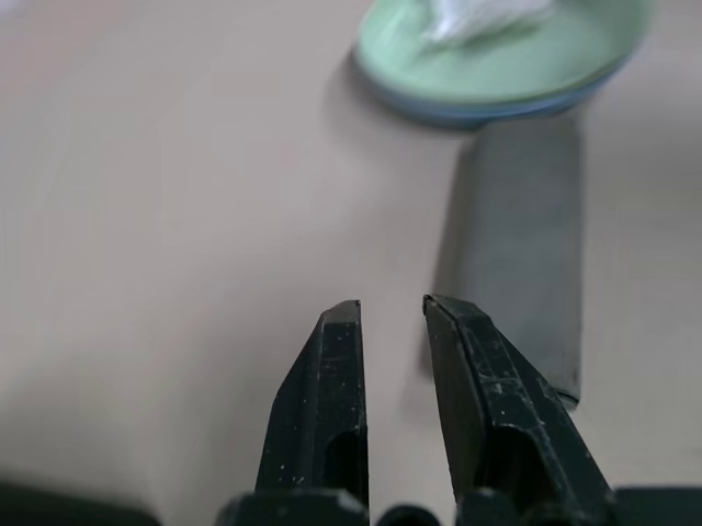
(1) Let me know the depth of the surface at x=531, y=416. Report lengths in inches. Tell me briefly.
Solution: In this image, the depth of the surface at x=531, y=416 is roughly 2.5 in.
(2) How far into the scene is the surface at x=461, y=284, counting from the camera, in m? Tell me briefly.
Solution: The surface at x=461, y=284 is at a depth of 0.215 m.
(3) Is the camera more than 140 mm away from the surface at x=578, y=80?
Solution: Yep.
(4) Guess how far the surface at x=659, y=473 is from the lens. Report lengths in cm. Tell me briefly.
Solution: Relative to the camera, the surface at x=659, y=473 sits at a depth of 17.6 cm.
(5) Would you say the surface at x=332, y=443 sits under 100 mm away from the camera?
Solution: Yep.
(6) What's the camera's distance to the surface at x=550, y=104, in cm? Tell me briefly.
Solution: Relative to the camera, the surface at x=550, y=104 sits at a depth of 26.5 cm.
